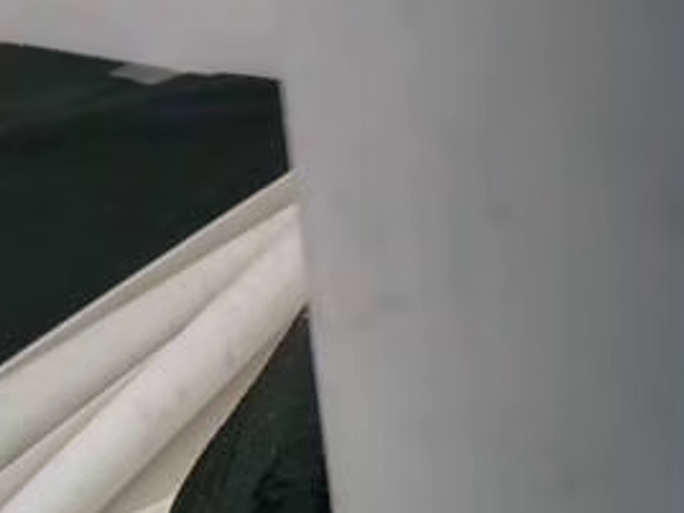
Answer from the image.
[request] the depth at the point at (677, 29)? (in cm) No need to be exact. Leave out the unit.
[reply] 4
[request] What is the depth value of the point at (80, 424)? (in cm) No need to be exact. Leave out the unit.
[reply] 46
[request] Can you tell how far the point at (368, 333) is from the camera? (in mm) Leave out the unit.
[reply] 62
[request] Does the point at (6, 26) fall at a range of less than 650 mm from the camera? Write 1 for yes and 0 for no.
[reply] 0
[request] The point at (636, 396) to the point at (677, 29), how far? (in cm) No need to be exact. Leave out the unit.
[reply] 2
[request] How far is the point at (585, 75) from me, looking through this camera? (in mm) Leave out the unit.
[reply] 47
